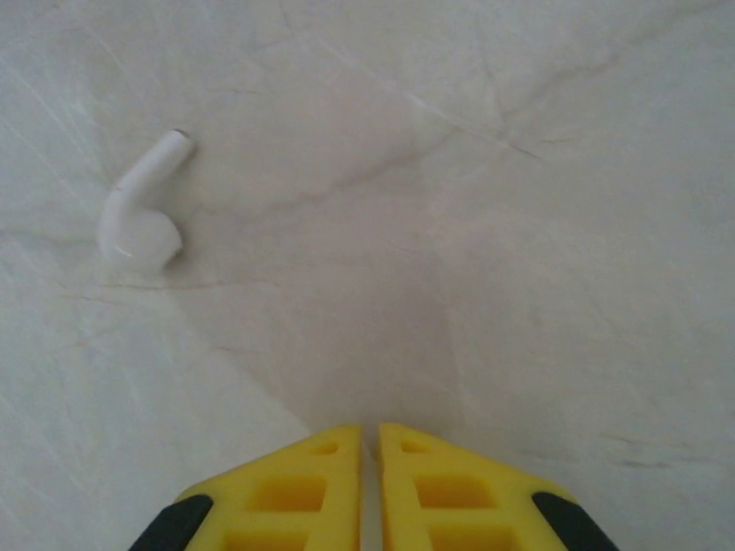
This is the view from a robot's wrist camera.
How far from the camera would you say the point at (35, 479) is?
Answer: Its depth is about 10.7 centimetres.
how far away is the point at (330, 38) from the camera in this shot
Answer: I'd estimate 10.2 centimetres.
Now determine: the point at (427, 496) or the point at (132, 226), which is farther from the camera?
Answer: The point at (132, 226) is deeper.
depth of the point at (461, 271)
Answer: Depth: 9.5 centimetres.
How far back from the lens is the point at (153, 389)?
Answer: Depth: 10.4 centimetres.
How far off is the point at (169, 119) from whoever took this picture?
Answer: About 10.7 centimetres.
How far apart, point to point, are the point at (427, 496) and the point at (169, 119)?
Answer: Approximately 9.9 centimetres.
